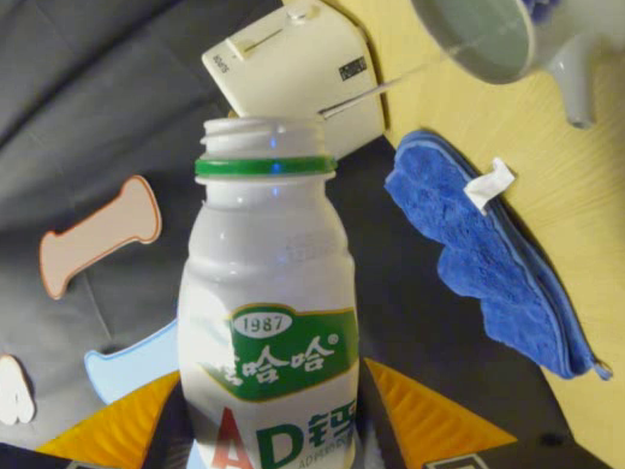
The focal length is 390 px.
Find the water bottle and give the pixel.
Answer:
(269, 331)

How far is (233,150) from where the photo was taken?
97 millimetres

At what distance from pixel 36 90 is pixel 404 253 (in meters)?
0.822

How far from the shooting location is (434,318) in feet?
1.777

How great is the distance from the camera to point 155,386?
11.9 cm

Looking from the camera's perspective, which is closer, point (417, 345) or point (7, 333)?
point (417, 345)

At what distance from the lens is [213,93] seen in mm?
695

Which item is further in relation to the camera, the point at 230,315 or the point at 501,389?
the point at 501,389

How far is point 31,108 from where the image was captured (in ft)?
2.137

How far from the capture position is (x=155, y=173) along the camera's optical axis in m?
0.672

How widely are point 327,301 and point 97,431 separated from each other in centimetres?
8.3

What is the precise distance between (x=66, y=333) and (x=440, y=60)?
0.807 m

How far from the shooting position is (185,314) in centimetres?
10.4

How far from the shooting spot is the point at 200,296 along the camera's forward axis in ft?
0.325

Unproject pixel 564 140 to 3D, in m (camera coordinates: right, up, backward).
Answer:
(0.176, 0.068, -0.217)

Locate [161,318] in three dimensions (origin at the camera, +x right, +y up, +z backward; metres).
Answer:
(-0.252, -0.166, -0.606)

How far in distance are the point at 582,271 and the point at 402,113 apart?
31.2cm

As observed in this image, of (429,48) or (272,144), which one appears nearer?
(272,144)

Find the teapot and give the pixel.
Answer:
[507,0]
